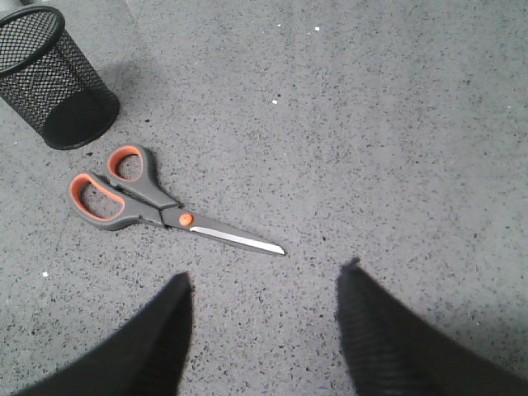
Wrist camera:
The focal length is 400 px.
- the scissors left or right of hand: left
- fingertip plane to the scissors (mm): 196
